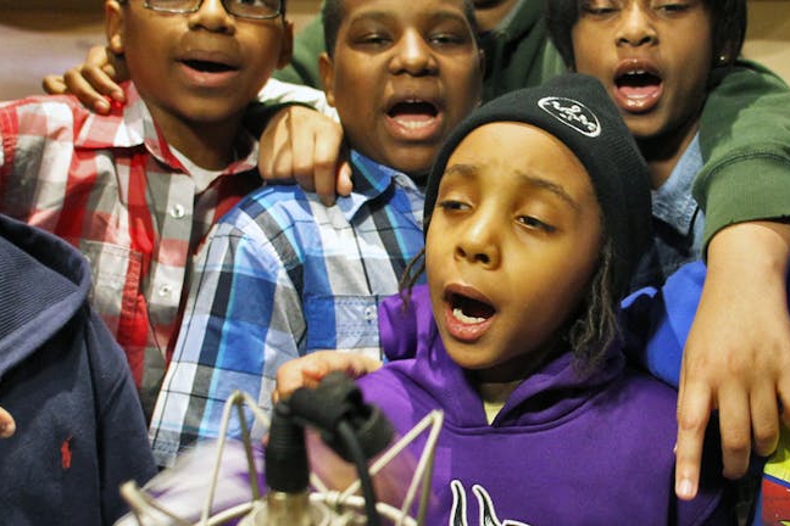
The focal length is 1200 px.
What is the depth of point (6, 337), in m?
0.799
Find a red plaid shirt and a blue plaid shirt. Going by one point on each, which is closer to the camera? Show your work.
Red plaid shirt: pixel (116, 211), depth ≈ 111.3 cm
Blue plaid shirt: pixel (282, 292), depth ≈ 98.8 cm
Comparison: 98.8 < 111.3
Closer: blue plaid shirt
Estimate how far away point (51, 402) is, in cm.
81.6
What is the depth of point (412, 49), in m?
1.081
